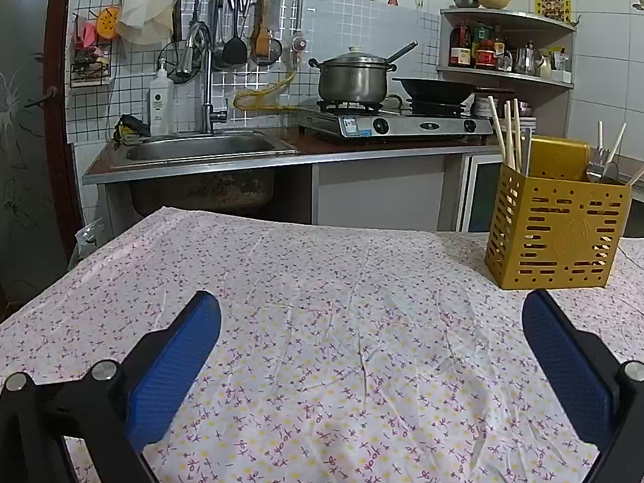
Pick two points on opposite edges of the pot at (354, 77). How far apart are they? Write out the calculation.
Real size ≈ 17.5 cm
Edge pixels: (363, 52), (367, 103)
Apparent size = sqrt((367 - 363)^2 + (103 - 52)^2) = 51 px
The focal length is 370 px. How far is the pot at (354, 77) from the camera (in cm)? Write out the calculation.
Depth = focal length * real size / apparent size = 370 * 17.5 / 51 = 127.0 cm
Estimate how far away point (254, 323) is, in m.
0.291
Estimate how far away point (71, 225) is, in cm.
110.1
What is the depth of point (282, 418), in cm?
19.9
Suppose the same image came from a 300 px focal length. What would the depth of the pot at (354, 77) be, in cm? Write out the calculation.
Depth = focal length * real size / apparent size = 300 * 17.5 / 51 = 102.9 cm
